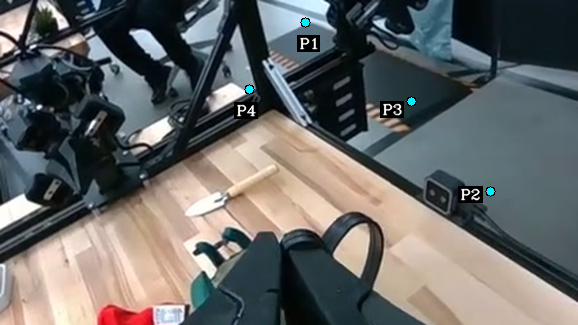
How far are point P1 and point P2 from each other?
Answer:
About 2.15 metres
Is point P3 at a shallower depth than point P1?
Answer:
Yes
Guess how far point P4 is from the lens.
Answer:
About 1.05 metres
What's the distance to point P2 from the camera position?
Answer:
About 1.85 metres
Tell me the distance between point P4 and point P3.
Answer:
About 1.60 metres
